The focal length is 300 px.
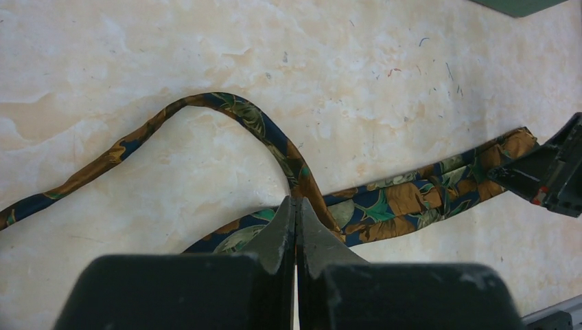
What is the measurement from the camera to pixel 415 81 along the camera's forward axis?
0.34 metres

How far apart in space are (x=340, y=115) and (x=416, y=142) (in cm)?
10.5

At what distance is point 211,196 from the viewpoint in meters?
0.23

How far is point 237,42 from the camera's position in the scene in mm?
251

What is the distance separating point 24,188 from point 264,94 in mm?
179

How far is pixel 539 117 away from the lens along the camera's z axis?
0.46 metres

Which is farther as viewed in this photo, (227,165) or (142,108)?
(227,165)

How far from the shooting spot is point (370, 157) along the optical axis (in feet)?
1.01

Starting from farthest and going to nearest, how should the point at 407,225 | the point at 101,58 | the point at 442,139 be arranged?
the point at 442,139, the point at 407,225, the point at 101,58

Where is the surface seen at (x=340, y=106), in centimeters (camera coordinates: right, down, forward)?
(4.4, -5.7, 29.3)

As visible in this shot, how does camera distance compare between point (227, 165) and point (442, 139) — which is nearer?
point (227, 165)

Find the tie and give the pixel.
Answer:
(405, 200)

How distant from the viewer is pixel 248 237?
0.775 ft

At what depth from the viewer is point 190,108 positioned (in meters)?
0.23

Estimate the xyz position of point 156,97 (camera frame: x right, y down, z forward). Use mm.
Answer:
(-104, -50, 221)

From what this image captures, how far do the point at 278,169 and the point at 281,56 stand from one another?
0.335ft

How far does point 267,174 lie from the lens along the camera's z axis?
0.841 ft

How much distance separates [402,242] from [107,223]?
10.86 inches
